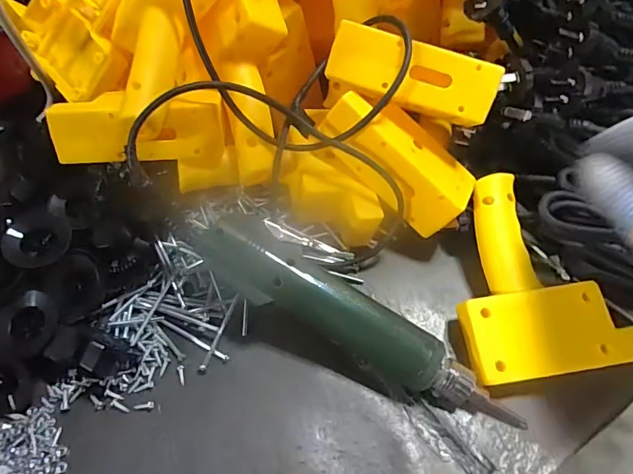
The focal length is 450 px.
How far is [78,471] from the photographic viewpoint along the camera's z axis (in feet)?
0.980

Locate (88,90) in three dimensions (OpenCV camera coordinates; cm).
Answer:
(-19.9, -12.7, 38.4)

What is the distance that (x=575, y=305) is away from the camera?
339mm

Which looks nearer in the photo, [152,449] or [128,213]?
[152,449]

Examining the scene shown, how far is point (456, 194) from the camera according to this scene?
360 mm

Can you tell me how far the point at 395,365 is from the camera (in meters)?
0.322

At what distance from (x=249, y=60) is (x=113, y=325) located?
23.5 centimetres

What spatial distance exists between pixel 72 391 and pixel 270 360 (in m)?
0.144

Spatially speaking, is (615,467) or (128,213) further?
(615,467)

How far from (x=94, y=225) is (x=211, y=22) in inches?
7.14

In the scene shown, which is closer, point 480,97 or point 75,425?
point 75,425

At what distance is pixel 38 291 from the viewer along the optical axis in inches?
12.71

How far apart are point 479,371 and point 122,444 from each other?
25.2 centimetres

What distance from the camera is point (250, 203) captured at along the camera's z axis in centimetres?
39.5

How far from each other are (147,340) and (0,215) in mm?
156

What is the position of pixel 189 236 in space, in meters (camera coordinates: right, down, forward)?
(-0.095, -0.001, 0.335)

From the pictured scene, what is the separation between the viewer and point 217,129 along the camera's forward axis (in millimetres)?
352

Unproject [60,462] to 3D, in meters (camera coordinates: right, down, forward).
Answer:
(-0.175, 0.153, 0.298)

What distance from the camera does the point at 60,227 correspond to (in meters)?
0.347

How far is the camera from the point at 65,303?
32.4 centimetres

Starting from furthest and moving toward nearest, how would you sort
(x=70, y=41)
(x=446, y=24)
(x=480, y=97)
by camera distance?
(x=446, y=24)
(x=70, y=41)
(x=480, y=97)

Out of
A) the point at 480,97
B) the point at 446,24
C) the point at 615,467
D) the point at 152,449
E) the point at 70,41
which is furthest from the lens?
the point at 615,467
